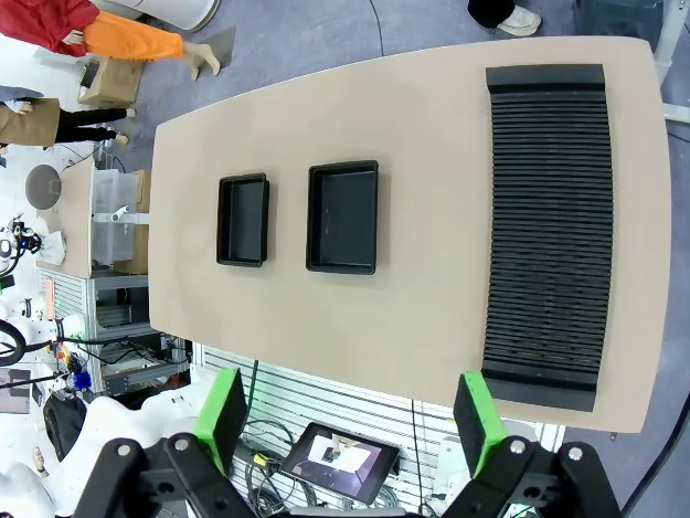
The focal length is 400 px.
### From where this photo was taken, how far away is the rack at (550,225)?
about 1.6 feet

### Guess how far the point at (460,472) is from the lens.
about 2.3 feet

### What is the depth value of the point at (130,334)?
about 6.2 feet

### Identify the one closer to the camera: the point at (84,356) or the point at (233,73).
the point at (84,356)

